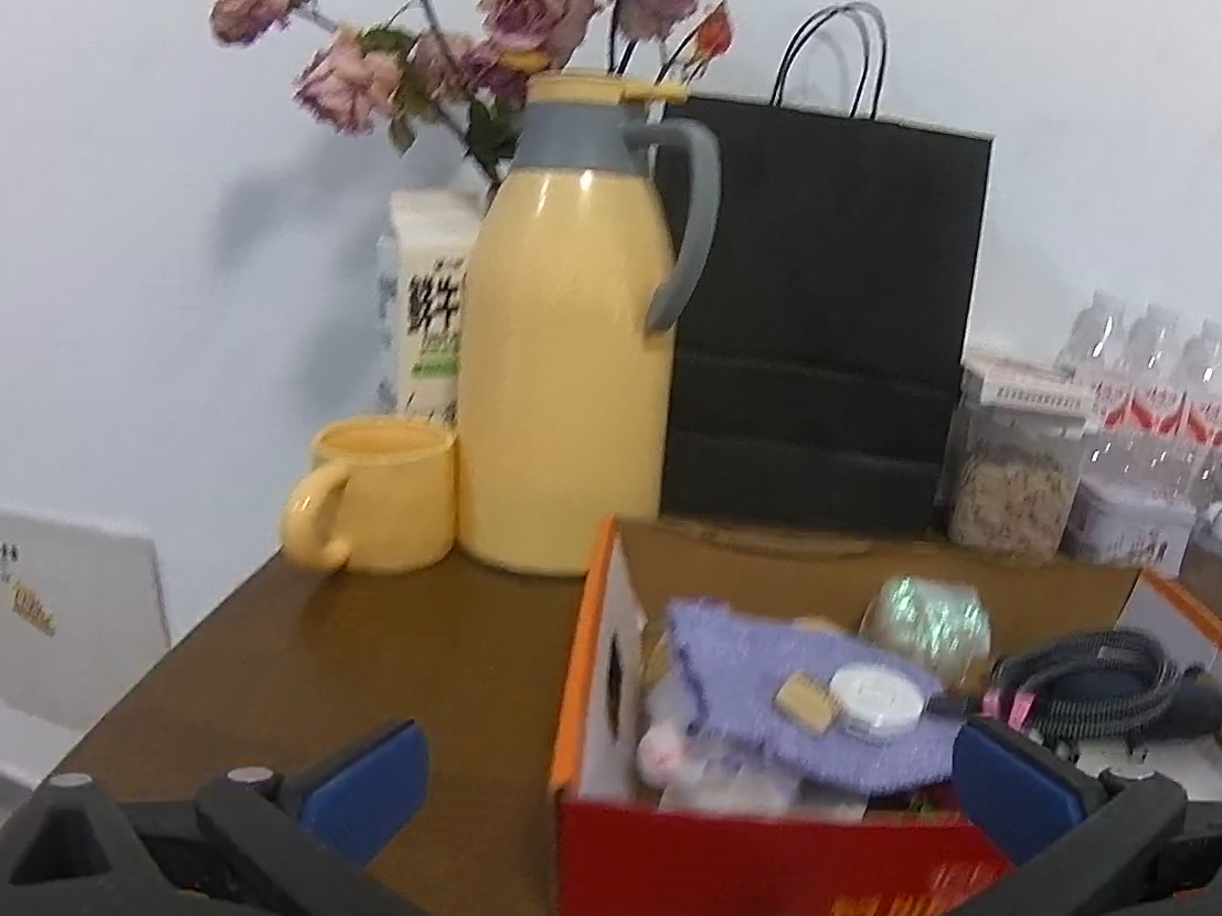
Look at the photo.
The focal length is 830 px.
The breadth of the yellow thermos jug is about 5 inches.
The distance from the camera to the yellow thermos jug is 18 inches.
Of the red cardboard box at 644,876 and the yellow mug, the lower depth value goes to the red cardboard box.
